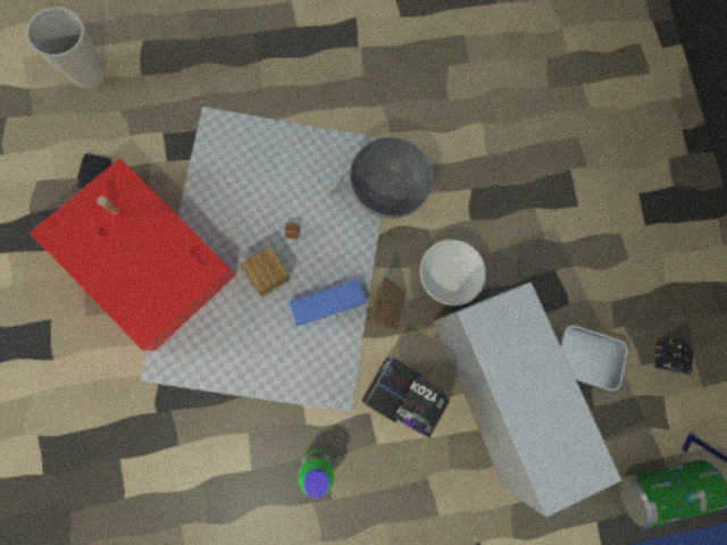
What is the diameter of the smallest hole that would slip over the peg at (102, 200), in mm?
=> 12 mm
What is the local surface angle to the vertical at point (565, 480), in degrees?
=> 90°
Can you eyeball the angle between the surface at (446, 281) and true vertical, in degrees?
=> 90°
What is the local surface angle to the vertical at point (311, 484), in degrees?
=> 89°
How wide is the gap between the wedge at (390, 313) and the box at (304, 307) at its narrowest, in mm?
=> 12 mm
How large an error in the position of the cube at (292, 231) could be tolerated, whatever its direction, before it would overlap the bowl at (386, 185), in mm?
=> 90 mm
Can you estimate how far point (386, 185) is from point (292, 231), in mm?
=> 161 mm
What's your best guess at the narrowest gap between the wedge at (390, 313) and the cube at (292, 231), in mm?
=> 138 mm
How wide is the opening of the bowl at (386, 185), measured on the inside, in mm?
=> 117 mm
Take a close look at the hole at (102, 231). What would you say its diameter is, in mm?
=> 12 mm
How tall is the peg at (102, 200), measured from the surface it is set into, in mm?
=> 42 mm
